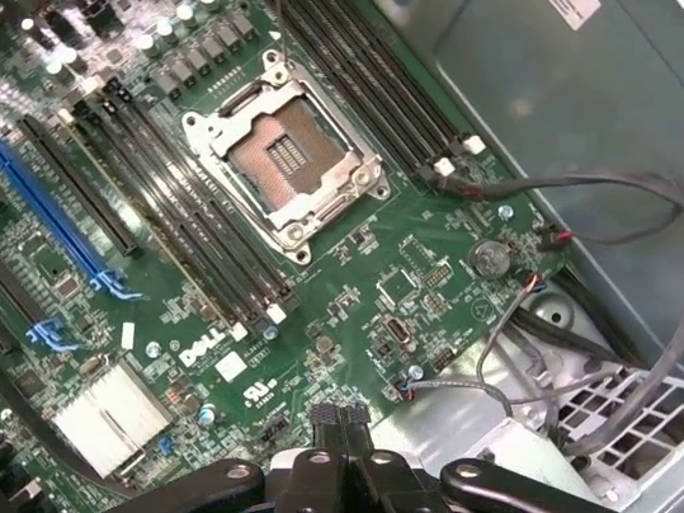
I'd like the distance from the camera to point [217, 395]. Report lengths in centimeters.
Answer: 26.2
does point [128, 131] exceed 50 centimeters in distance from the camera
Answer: No.
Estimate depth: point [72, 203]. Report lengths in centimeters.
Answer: 26.0
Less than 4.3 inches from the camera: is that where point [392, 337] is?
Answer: No.
